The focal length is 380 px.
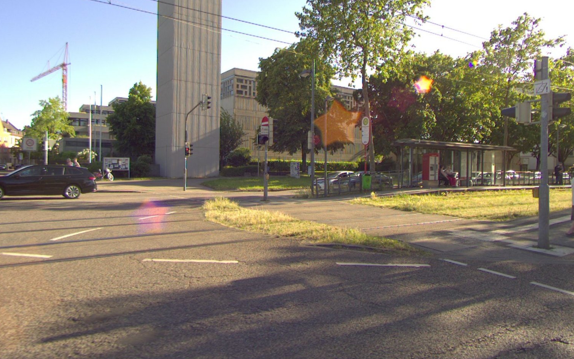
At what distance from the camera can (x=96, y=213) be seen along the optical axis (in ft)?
32.1

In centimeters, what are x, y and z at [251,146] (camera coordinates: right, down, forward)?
(-531, -475, 5579)

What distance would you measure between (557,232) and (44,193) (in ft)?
60.9

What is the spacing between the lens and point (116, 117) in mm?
62491

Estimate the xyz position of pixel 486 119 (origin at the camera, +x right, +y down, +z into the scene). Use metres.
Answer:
(26.15, -7.69, 51.06)

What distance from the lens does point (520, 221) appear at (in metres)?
9.89

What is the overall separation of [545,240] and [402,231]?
2.76 m

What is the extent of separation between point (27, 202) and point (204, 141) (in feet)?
79.7

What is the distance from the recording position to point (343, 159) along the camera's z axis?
65424mm

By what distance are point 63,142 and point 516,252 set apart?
72.0m

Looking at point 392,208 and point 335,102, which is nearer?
point 392,208

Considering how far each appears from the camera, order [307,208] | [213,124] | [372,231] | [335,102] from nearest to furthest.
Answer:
[372,231]
[307,208]
[213,124]
[335,102]

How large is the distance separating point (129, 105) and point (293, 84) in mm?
32668

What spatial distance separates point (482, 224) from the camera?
30.9ft

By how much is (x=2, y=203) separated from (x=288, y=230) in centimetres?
1010

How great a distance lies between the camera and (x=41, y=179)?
15373 mm

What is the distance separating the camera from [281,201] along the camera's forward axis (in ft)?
44.4

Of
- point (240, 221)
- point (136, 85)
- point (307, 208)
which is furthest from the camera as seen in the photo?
point (136, 85)

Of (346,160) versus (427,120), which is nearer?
(427,120)

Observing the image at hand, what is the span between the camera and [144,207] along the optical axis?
37.0 ft

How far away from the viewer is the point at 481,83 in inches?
1080

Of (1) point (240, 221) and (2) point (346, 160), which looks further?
(2) point (346, 160)

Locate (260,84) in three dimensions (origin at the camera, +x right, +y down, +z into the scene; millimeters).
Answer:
(-3482, -11880, 48066)
